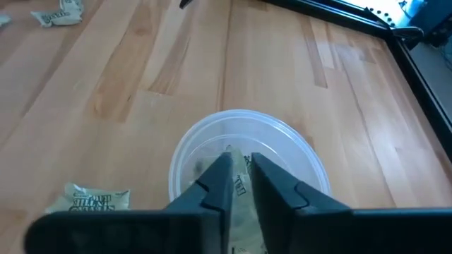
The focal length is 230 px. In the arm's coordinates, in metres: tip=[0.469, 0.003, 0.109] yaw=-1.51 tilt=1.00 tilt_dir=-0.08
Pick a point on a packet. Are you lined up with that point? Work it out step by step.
Packet: at (239, 185)
Where the gripper would land if it went straight down: (208, 223)
Error right in the picture ≈ 0.007 m
Error up in the picture ≈ 0.007 m
Picture right, in the arm's axes = (cos(yaw), sin(yaw)) = (cos(-1.51), sin(-1.51)) = (0.061, -0.998)
Picture up, in the arm's axes = (-sin(yaw), cos(yaw)) = (0.998, 0.061)
Move = error right * picture right + error up * picture up = 0.007 * (0.061, -0.998) + 0.007 * (0.998, 0.061) = (0.007, -0.007) m
Goal = tip + move = (0.469, 0.003) + (0.007, -0.007) = (0.476, -0.004) m
Distance to move = sqrt(0.007^2 + (-0.007)^2) = 0.010 m
Lined up (within 0.02 m)? 0.010 < 0.02, so yes
